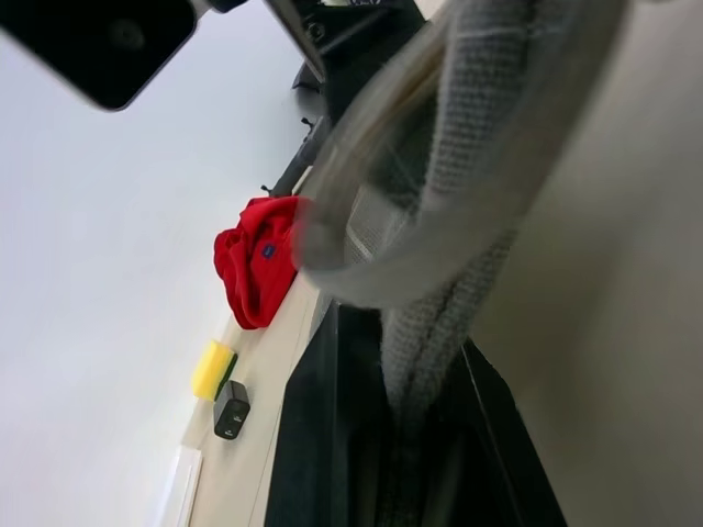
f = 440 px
the spot at (261, 387) minus the spot at (465, 222) depth:
33.0 cm
spatial distance the spot at (261, 387) to the spot at (450, 363):
35.9 cm
est. distance the spot at (424, 486) to the spot at (235, 238):
48.4 cm
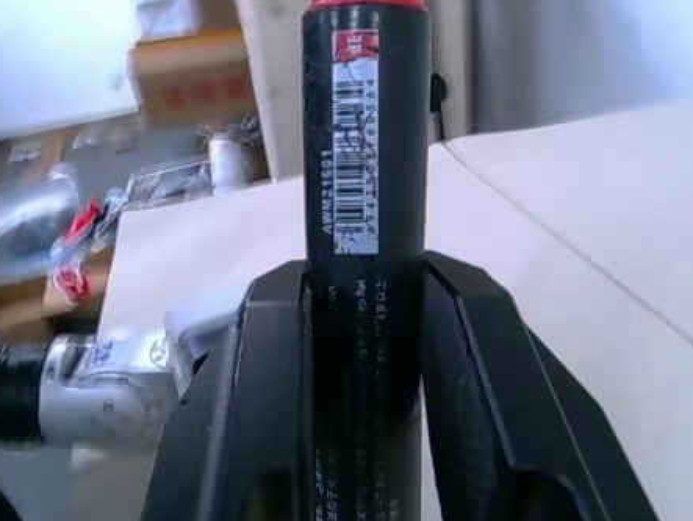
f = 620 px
spatial distance the spot at (258, 296) to the spot at (668, 291):
45.5 cm
est. distance the spot at (107, 457) to the spot at (340, 265):
35.3 cm
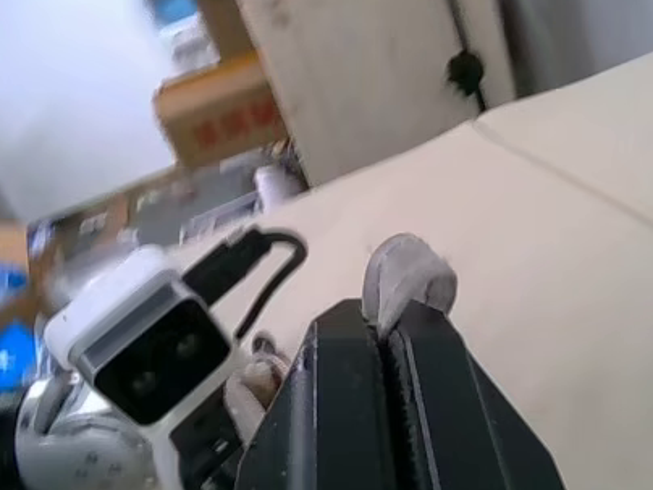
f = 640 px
spatial distance the spot at (463, 385) to the spot at (188, 405):
18.0 cm
est. distance the spot at (519, 442) to the spot at (606, 183):
46.9 cm
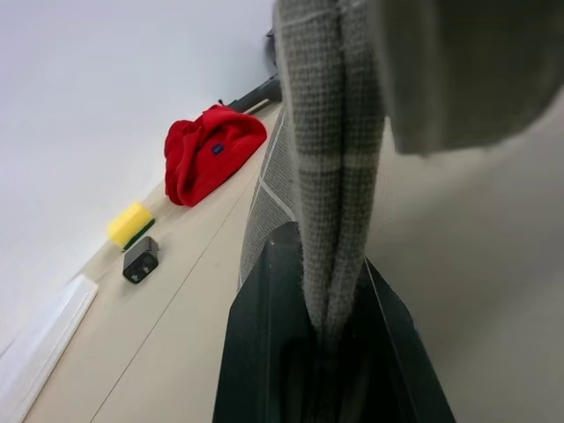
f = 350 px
spatial distance the spot at (359, 298) to the spot at (117, 396):
23.4 cm
est. distance the spot at (41, 347) to the spot at (215, 118):
33.4 cm
